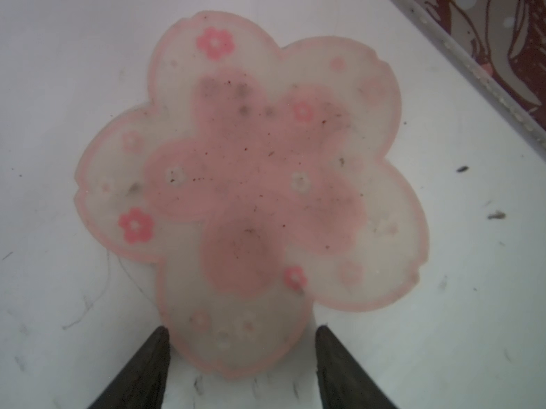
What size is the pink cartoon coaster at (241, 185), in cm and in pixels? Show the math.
True size ≈ 14.5 cm
Opposite edges: (114, 251), (400, 102)
Apparent size = sqrt((400 - 114)^2 + (251 - 102)^2) = 322 px
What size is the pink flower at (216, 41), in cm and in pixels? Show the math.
True size ≈ 1.6 cm
Opposite edges: (205, 54), (228, 30)
Apparent size = sqrt((228 - 205)^2 + (54 - 30)^2) = 33 px
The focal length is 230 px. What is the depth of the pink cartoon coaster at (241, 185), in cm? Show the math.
Distance from the camera = focal length * true size / apparent size = 230 * 14.5 / 322 = 10.4 cm
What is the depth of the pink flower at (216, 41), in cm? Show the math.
Distance from the camera = focal length * true size / apparent size = 230 * 1.6 / 33 = 11.2 cm
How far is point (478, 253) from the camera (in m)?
0.103
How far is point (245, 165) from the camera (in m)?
0.105
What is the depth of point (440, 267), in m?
0.102
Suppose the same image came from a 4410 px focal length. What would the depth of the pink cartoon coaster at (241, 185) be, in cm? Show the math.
Distance from the camera = focal length * true size / apparent size = 4410 * 14.5 / 322 = 198.6 cm
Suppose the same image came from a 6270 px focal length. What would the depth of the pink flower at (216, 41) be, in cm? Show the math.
Distance from the camera = focal length * true size / apparent size = 6270 * 1.6 / 33 = 304.0 cm
